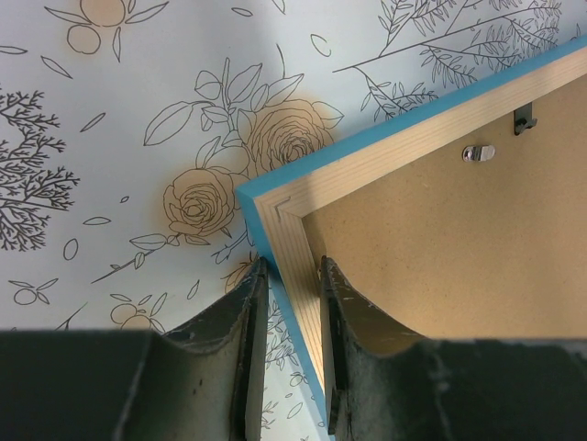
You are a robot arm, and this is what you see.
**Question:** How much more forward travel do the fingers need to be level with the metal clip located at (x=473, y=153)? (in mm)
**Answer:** 60 mm.

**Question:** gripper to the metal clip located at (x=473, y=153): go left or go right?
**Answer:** Right.

